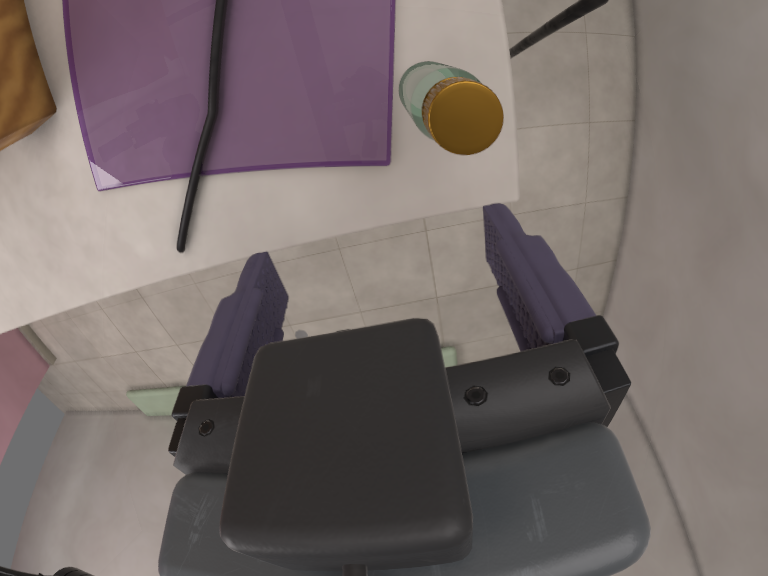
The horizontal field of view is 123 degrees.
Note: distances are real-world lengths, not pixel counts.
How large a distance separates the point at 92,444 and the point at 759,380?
10.588ft

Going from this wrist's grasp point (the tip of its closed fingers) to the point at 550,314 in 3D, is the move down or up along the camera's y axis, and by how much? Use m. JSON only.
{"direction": "down", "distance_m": 0.023}

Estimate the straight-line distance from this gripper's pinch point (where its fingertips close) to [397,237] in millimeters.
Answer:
1051

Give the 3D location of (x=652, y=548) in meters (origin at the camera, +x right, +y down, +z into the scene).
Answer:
(0.979, 0.950, 0.795)

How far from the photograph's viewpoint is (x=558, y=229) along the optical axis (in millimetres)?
1198

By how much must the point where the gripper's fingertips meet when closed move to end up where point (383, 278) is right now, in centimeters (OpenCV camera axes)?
(0.1, -1.9, 114.3)

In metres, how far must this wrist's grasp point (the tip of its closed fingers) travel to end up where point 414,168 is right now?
0.17

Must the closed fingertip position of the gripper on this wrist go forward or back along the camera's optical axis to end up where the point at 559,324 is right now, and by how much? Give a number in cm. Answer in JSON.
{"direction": "back", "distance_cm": 7.0}

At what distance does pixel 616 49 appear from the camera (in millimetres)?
780

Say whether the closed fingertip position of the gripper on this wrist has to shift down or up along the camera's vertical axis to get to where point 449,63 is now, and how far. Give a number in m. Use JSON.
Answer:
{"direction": "up", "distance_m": 0.163}

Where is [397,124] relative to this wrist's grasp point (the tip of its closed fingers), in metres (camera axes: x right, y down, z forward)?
(0.013, -0.119, 0.117)

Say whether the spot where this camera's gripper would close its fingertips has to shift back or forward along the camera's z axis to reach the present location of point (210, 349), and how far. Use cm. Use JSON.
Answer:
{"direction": "back", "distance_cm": 4.9}

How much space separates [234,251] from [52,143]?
24.8 cm

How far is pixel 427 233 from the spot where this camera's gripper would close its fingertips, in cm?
105.8

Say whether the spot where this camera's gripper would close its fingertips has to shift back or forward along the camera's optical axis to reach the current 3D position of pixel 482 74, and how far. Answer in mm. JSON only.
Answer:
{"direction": "forward", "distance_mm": 91}

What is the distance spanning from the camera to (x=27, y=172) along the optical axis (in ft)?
0.82

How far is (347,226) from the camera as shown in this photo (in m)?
0.33

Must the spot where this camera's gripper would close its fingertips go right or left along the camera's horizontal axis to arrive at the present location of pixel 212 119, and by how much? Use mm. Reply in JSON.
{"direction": "left", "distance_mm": 139}

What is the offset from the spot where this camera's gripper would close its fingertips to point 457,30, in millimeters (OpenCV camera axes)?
(60, -185, 68)

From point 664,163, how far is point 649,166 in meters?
0.09
